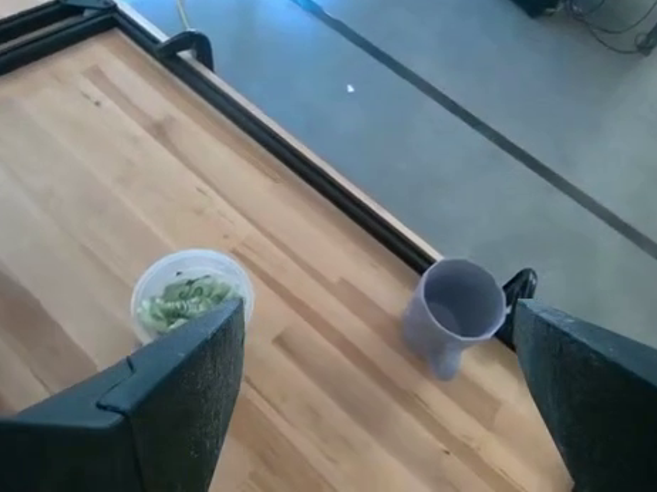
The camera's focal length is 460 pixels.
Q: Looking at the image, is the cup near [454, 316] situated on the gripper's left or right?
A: Right.
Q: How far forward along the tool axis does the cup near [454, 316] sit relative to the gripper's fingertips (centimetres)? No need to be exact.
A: 35 cm.
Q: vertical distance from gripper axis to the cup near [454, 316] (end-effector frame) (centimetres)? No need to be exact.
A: Down 20 cm.
